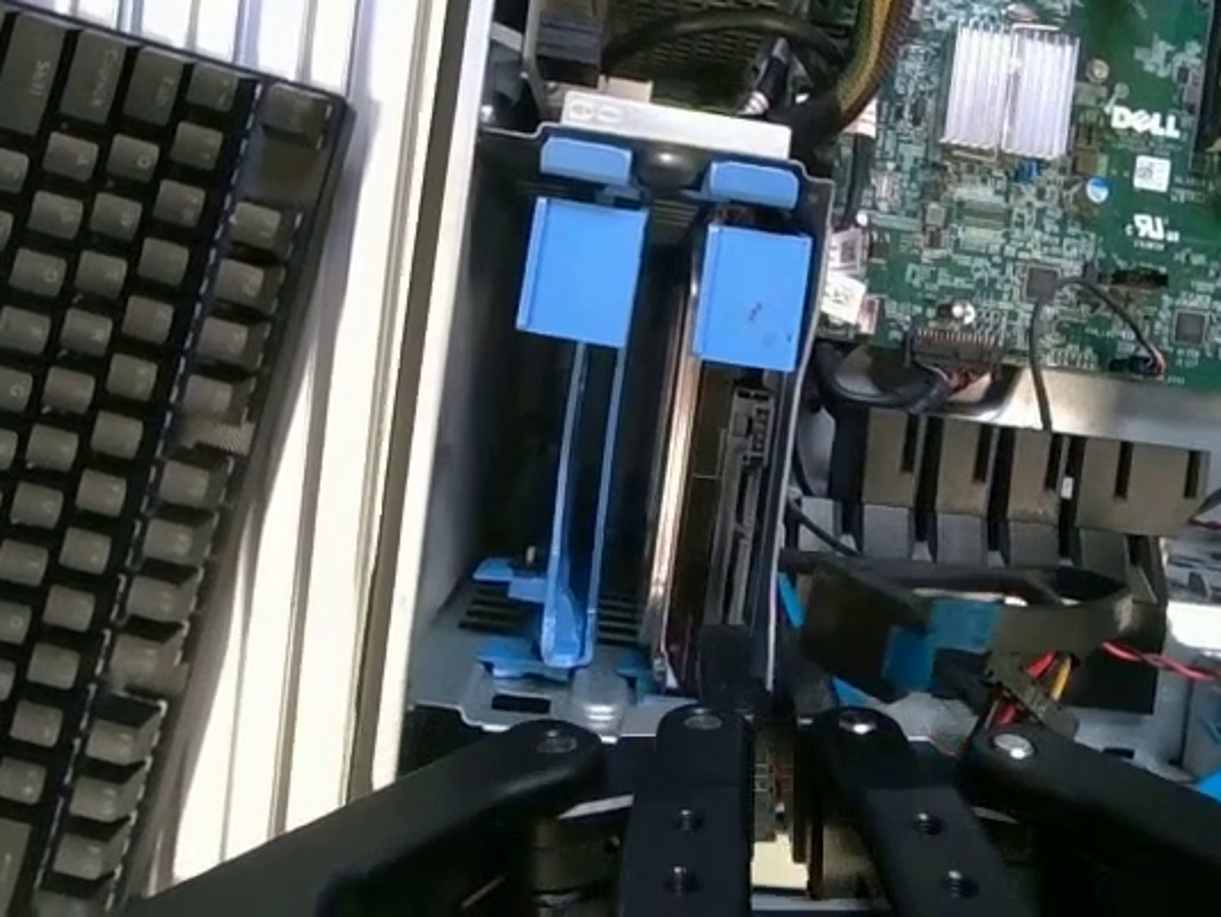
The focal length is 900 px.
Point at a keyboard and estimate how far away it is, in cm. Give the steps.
Pixel: (99, 460)
Edges: (155, 44), (155, 824)
Size in pixels = 824 − 44 = 780 px
Actual size ≈ 26.0 cm
Distance = focal length × actual size ÷ size in pixels = 900 × 26.0 ÷ 780 = 30.0 cm
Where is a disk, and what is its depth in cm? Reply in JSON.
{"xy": [730, 508], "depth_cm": 18.3}
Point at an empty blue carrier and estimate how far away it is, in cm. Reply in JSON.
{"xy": [586, 309], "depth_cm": 17.3}
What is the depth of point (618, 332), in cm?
17.4
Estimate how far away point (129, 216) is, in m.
0.284
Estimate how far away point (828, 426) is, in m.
0.323
